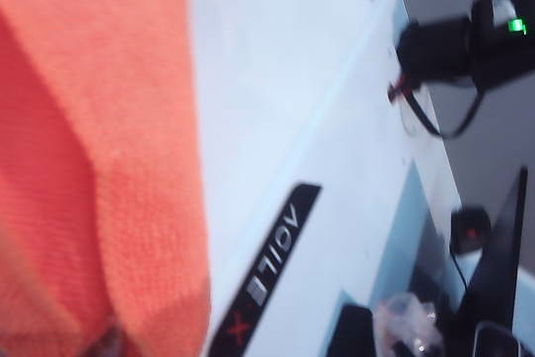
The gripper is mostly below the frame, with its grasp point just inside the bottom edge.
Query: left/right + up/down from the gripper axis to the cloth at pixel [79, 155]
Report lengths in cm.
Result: left: 4.8cm and up: 2.4cm
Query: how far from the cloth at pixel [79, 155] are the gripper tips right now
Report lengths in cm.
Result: 6.7cm
